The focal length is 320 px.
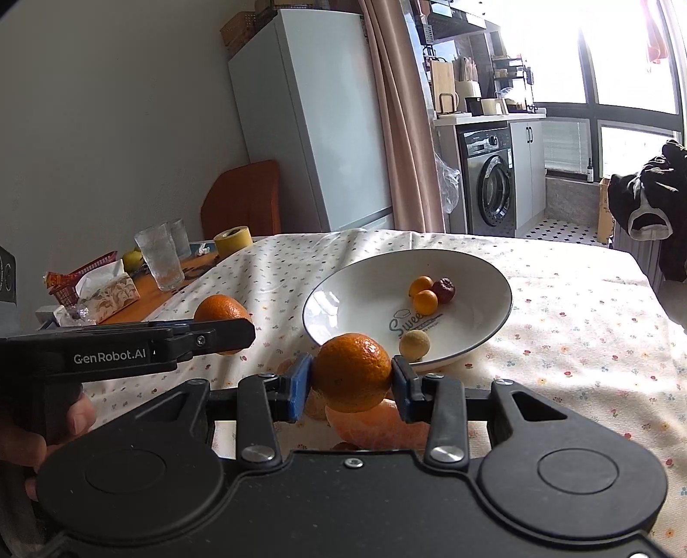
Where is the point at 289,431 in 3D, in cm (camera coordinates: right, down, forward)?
(-4.3, 12.1, 23.4)

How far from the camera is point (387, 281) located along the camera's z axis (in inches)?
15.12

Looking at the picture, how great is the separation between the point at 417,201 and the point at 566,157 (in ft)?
6.21

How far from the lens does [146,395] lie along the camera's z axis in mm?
296

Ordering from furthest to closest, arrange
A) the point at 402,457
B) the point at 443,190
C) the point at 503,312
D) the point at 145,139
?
the point at 443,190 → the point at 145,139 → the point at 503,312 → the point at 402,457

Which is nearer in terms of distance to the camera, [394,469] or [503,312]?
[394,469]

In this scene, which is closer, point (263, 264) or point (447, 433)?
point (447, 433)

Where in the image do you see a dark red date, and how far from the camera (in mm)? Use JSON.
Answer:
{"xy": [445, 290], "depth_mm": 327}

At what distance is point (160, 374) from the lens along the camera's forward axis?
1.078 feet

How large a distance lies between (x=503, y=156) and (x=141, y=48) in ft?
6.83

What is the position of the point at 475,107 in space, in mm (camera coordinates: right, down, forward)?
(810, -1068, 1678)

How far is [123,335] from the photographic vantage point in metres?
0.11

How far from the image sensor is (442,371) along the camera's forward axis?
0.26 meters

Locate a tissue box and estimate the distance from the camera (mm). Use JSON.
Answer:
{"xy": [108, 292], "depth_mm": 522}

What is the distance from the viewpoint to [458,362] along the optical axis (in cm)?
26.1

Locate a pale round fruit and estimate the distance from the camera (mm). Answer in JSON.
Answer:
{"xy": [414, 344], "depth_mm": 262}

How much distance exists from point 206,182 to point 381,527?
152.5 centimetres

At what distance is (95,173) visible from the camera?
99.4 cm

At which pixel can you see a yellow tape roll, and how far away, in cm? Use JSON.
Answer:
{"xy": [232, 240], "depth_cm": 63.5}

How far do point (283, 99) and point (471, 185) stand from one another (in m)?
1.08

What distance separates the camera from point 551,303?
0.968 feet
